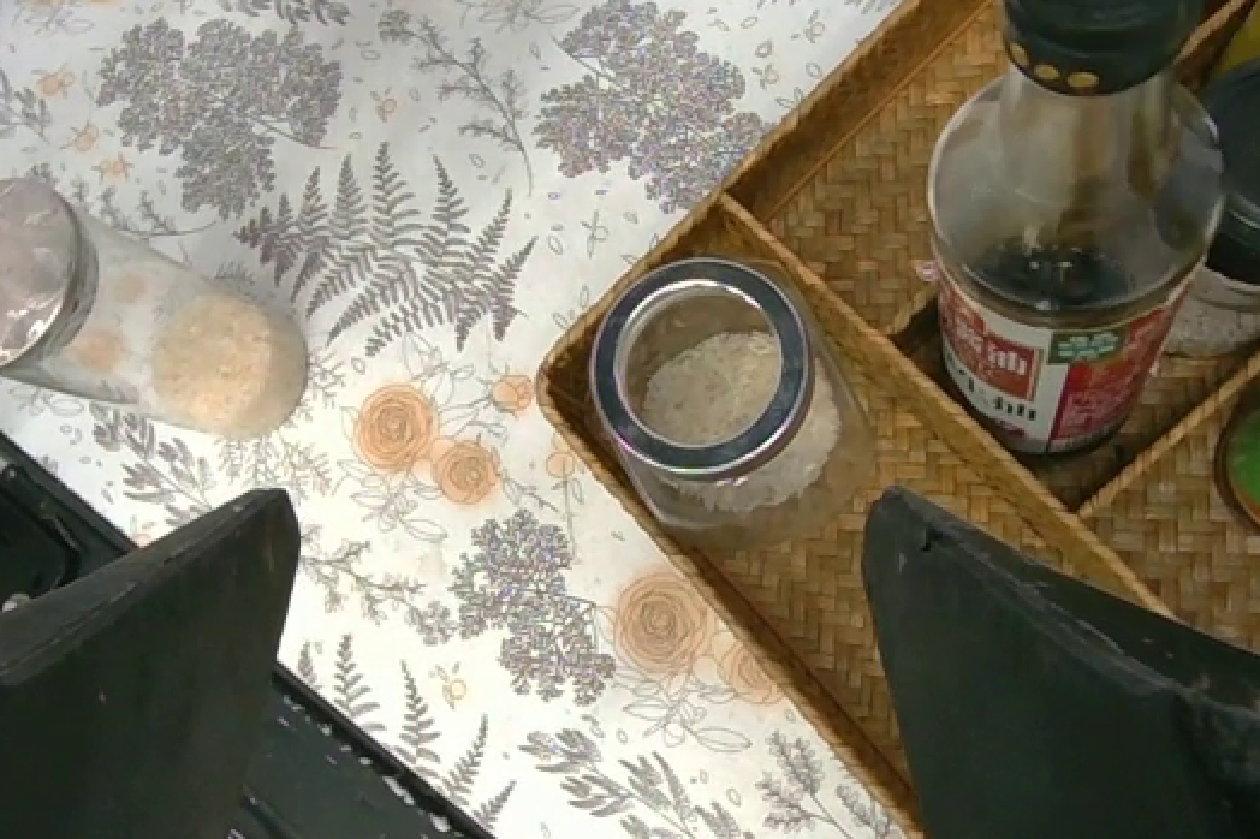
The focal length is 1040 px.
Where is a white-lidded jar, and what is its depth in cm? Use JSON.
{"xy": [56, 306], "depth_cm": 33.9}
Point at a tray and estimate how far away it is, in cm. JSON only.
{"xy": [1047, 506], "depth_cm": 32.6}
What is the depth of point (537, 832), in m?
0.407
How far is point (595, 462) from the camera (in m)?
0.370
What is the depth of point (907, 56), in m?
0.410
